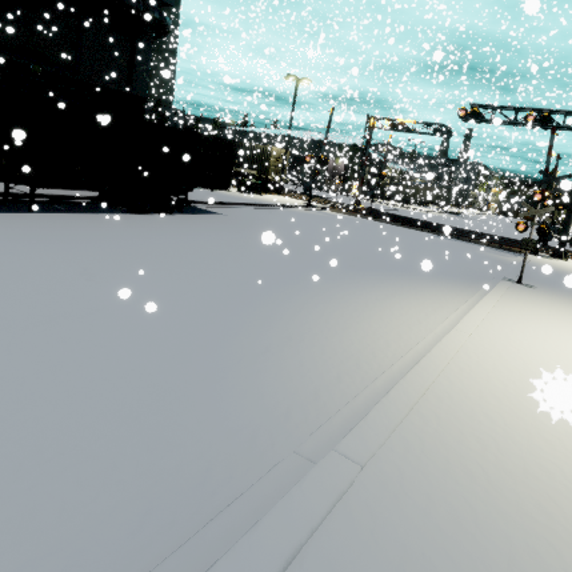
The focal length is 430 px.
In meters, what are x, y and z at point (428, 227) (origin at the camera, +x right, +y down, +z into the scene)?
(10.55, -4.35, 30.18)

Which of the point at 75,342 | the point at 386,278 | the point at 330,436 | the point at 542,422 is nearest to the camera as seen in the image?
the point at 330,436

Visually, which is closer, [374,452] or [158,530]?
[158,530]

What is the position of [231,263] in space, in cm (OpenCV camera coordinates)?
(-143, -67, 1179)

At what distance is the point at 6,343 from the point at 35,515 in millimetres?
3072

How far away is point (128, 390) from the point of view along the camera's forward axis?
5.25 meters

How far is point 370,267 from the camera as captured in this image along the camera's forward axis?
14256mm

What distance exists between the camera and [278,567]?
2.97 metres

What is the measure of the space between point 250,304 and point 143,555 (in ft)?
18.5

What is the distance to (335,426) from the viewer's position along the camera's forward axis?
16.2 feet

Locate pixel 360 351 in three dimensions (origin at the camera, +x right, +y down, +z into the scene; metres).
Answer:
(1.29, 1.07, 7.28)

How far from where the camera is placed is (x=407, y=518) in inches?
139

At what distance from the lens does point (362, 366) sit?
6.74 meters

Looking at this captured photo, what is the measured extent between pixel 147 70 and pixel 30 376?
22.1m

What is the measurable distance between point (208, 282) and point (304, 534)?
7047 mm

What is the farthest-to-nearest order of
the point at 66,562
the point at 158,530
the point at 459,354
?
the point at 459,354 > the point at 158,530 > the point at 66,562

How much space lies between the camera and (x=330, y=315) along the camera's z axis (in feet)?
29.0

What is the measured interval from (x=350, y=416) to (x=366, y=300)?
5383 millimetres

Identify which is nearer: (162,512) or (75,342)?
(162,512)

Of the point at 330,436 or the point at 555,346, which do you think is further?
the point at 555,346

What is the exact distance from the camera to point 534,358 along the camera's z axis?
7.40 metres

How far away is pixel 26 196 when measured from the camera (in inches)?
631

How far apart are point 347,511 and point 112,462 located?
209 centimetres
